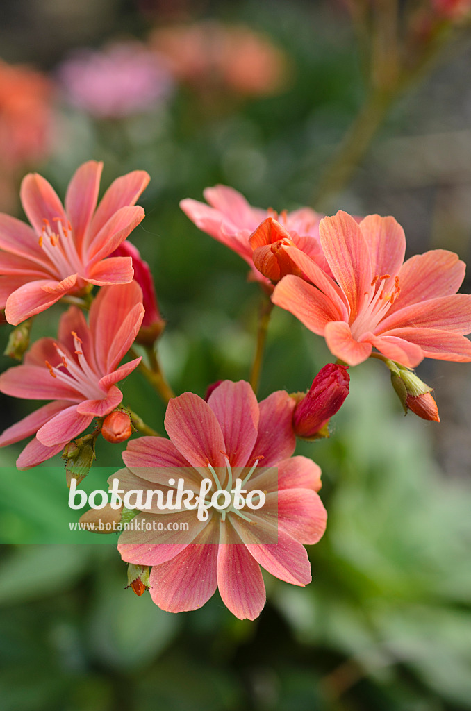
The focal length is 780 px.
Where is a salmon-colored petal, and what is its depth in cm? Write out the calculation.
Location: (347, 257)
Edge pixels: (337, 212), (357, 314)
Size in pixels = √((357 - 337)² + (314 - 212)²) = 104 px
True size ≈ 1.4 cm
Depth = focal length × true size / size in pixels = 780 × 1.4 / 104 = 10.5 cm
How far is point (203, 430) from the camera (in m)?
0.10
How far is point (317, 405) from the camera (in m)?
0.11
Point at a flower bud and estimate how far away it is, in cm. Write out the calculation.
Location: (149, 295)
Edge pixels: (127, 239), (153, 344)
Size in pixels = √((153 - 127)² + (344 - 239)²) = 108 px
True size ≈ 1.7 cm
Depth = focal length × true size / size in pixels = 780 × 1.7 / 108 = 12.3 cm
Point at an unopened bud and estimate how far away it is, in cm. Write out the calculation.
Location: (321, 402)
Edge pixels: (301, 437), (342, 365)
Size in pixels = √((342 - 301)² + (437 - 365)²) = 83 px
True size ≈ 1.1 cm
Depth = focal length × true size / size in pixels = 780 × 1.1 / 83 = 10.3 cm
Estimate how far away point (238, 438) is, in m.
0.11
